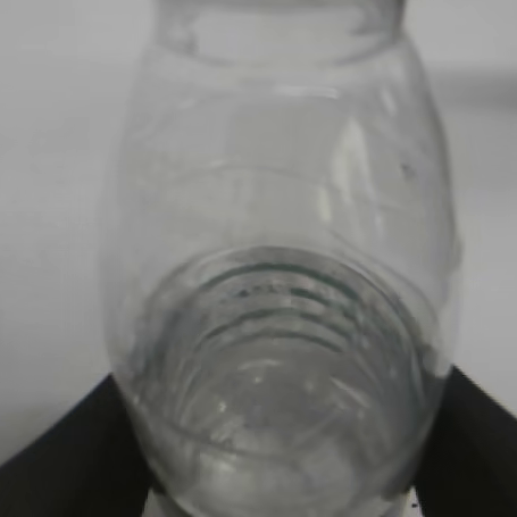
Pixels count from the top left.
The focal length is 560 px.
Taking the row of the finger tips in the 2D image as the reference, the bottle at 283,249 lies above it.
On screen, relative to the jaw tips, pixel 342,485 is lower.
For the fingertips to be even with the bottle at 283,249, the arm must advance 12.1 centimeters.
